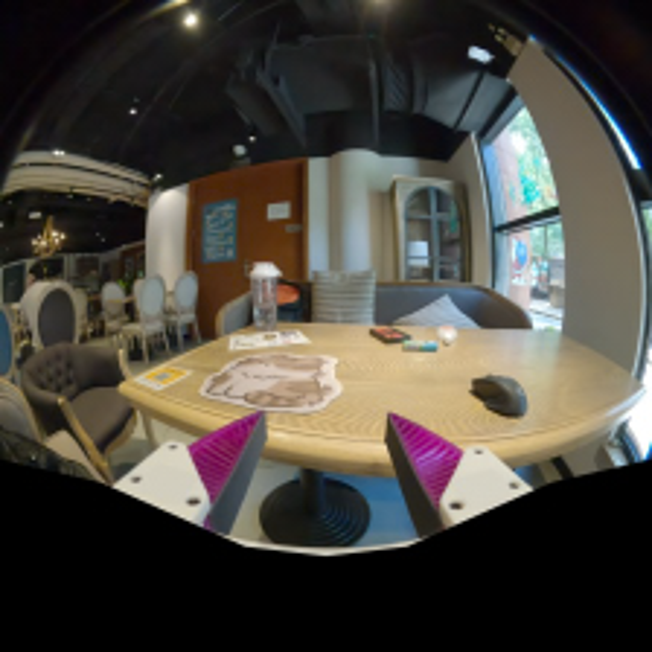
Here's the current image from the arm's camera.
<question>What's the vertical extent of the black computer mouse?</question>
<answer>It's 3.9 cm tall.</answer>
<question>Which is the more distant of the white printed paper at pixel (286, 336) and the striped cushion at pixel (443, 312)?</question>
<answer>The farther one is the striped cushion.</answer>
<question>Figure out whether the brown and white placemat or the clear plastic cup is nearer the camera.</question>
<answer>The brown and white placemat is in front.</answer>
